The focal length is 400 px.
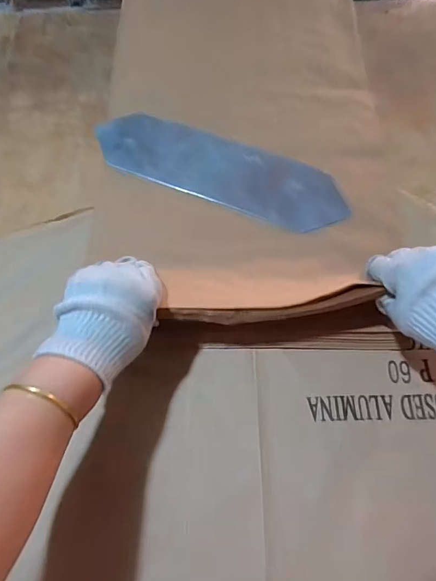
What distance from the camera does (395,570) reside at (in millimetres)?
355

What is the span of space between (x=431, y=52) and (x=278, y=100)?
1.050 feet

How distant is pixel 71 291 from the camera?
345mm

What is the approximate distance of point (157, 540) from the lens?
14.30 inches

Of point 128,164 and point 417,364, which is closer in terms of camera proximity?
point 417,364

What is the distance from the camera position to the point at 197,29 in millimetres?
680

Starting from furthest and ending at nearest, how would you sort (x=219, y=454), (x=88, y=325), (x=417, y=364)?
(x=417, y=364) → (x=219, y=454) → (x=88, y=325)

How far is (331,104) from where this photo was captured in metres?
0.537

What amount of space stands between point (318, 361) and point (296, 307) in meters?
0.090

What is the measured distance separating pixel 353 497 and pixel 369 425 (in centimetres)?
7.4

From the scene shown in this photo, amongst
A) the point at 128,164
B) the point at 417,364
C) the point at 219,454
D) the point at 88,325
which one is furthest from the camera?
the point at 128,164

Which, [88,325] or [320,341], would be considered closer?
[88,325]

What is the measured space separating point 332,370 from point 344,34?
0.533 m

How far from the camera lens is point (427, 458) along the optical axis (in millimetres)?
393

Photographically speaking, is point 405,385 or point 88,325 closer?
point 88,325

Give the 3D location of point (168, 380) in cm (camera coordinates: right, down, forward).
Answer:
(-5.4, 10.0, 42.9)

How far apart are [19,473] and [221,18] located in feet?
2.361

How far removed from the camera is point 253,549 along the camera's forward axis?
0.357 metres

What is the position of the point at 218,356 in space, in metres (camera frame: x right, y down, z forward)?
(0.001, 0.075, 0.442)

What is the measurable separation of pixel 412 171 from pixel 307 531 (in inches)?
18.89

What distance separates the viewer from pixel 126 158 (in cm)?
51.9

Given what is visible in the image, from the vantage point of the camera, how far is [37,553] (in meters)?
0.361

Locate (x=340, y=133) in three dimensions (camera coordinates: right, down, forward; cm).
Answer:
(15.5, -19.6, 51.9)
